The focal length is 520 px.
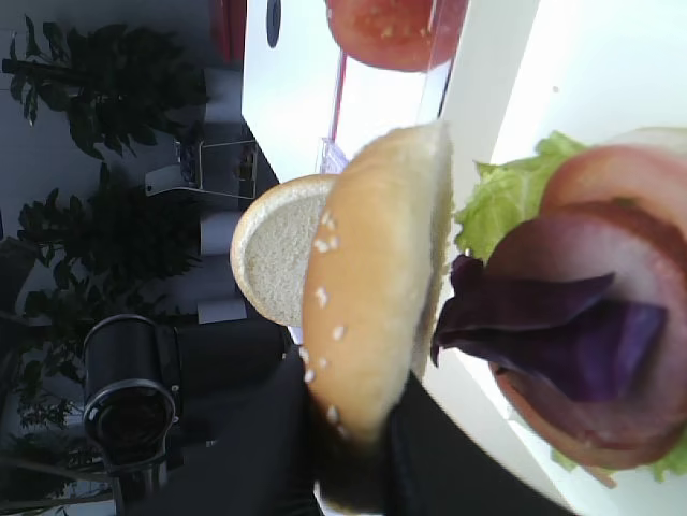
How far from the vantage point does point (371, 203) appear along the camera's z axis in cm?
8.6

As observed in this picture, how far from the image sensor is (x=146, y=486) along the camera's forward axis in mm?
430

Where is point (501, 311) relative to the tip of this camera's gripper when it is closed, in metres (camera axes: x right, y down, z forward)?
(0.040, -0.015, 0.015)

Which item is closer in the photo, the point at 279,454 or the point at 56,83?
the point at 279,454

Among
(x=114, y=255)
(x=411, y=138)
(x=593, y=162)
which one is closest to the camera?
(x=411, y=138)

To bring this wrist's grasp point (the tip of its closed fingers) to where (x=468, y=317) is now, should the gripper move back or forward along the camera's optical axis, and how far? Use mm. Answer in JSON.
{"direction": "forward", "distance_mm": 25}

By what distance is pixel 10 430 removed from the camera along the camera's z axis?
12.246ft

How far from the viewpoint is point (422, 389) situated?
0.314ft

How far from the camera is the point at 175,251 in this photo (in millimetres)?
3595

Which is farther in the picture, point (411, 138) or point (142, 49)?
point (142, 49)

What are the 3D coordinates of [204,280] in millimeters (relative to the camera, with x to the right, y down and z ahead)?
(-1009, 271, 3725)

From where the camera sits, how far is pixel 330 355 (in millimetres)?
85

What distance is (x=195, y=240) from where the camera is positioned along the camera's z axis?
142.00 inches

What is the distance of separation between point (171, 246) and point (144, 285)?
1.091 ft

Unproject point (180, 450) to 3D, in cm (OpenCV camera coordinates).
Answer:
(-13.4, 16.9, 42.8)

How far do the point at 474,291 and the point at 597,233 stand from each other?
0.040 metres

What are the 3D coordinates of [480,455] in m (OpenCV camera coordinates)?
(0.019, 0.031, 0.076)

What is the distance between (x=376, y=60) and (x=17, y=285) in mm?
287

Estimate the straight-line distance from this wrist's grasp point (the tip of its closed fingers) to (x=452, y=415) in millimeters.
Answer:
118

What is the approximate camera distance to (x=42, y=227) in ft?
11.027

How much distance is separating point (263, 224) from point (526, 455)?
153 mm

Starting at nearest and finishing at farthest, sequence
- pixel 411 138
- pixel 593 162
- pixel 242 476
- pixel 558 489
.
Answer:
pixel 242 476 < pixel 411 138 < pixel 593 162 < pixel 558 489

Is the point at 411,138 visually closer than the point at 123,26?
Yes

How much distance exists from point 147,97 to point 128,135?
26.9 cm

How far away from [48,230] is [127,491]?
3425 mm

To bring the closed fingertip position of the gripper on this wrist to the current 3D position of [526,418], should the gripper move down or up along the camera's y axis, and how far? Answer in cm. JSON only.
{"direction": "down", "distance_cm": 2.2}

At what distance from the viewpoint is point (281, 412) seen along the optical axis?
0.088 metres
